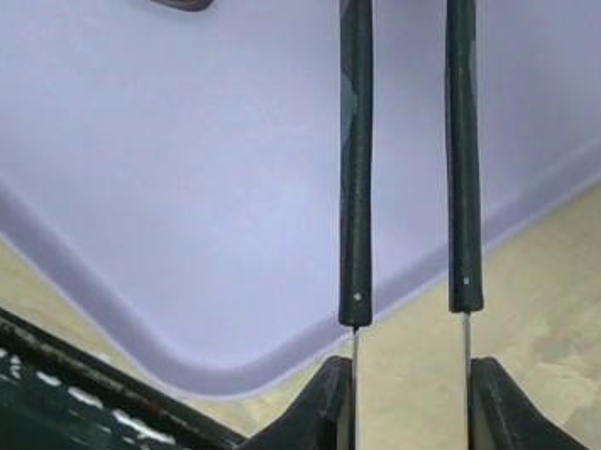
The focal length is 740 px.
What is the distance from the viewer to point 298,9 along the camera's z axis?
233mm

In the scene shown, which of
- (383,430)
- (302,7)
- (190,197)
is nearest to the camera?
(302,7)

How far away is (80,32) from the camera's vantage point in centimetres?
24.0

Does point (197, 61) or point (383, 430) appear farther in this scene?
point (383, 430)

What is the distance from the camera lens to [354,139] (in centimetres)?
13.5

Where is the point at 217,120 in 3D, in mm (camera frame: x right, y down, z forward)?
(-25, -33, 248)

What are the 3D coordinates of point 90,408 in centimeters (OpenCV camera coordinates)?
(-7.9, 7.0, 29.1)

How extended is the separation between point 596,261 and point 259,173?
12.7cm

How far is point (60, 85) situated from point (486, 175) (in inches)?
5.45

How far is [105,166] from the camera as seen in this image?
0.255m

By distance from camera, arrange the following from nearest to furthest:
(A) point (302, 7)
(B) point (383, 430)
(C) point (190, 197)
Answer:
(A) point (302, 7) < (C) point (190, 197) < (B) point (383, 430)

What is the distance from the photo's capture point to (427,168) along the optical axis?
249 millimetres

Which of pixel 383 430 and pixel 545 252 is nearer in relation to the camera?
pixel 545 252

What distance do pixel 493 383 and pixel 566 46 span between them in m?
0.150

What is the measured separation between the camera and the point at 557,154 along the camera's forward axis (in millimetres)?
244

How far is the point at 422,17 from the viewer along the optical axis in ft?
0.760

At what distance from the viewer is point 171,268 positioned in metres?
0.268

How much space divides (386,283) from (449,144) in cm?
13.7

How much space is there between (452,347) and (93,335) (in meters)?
0.134

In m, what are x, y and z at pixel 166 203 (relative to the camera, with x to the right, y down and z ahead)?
(-0.044, -0.007, 0.259)

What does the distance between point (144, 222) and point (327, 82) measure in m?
0.078

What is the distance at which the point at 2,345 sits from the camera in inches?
11.17

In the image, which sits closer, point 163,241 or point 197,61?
point 197,61
